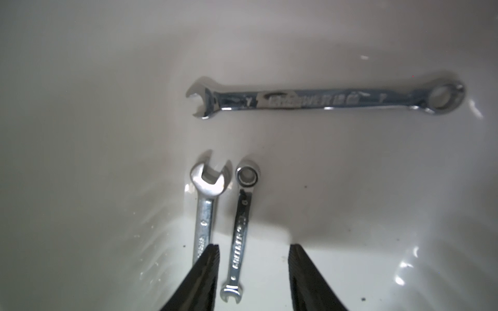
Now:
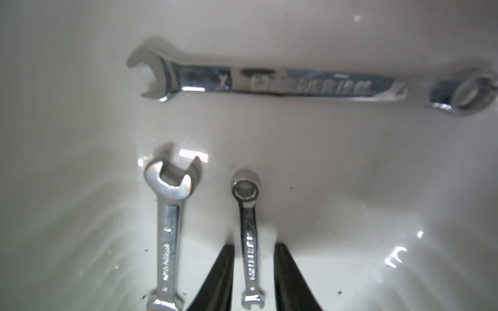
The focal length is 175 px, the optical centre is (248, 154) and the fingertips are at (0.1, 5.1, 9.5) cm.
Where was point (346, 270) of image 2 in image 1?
[368, 269]
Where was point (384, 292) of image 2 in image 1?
[408, 295]
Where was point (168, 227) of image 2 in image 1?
[205, 221]
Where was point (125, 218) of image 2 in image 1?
[170, 213]
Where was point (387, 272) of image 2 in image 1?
[407, 273]
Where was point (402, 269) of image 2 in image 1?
[423, 268]
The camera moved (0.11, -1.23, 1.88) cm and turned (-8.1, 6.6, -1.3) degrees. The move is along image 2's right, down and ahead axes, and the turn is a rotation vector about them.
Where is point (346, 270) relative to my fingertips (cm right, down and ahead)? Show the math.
Match in image 1: (368, 269)
Lens distortion: small
With the camera's turn undone = (368, 269) rotated by (8.1, -6.6, 1.3) degrees = (331, 233)
Parallax in y = 233 - 270 = -37 px
Pixels from centre = 233 - 154 = 79 px
Depth = (focal length * move down - pixels from centre * move ahead) / parallax = (175 * (-1.23) - 79 * 1.88) / (-37) = (-215.25 - 148.52) / (-37) = -363.77 / (-37) = 9.8 cm
Right of the camera ≈ 5.5 cm
Down from the camera ≈ 6.1 cm
From the fingertips = (right, down, depth) - fingertips = (5.5, 6.1, 9.8) - (0.1, 5.1, 9.5) = (5.4, 1.0, 0.3) cm
Between the fingers? no
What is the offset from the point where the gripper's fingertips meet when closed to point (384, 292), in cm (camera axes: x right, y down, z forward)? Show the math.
Match in image 1: (408, 295)
Lens distortion: small
With the camera's turn undone = (408, 295) rotated by (8.1, -6.6, 1.3) degrees = (360, 251)
Parallax in y = 251 - 292 = -41 px
Pixels from centre = 251 - 154 = 97 px
Depth = (focal length * move down - pixels from centre * move ahead) / parallax = (175 * (-1.23) - 97 * 1.88) / (-41) = (-215.25 - 182.36) / (-41) = -397.61 / (-41) = 9.7 cm
Right of the camera ≈ 7.6 cm
Down from the camera ≈ 7.1 cm
From the fingertips = (right, down, depth) - fingertips = (7.6, 7.1, 9.7) - (0.1, 5.1, 9.5) = (7.5, 2.0, 0.2) cm
Between the fingers? no
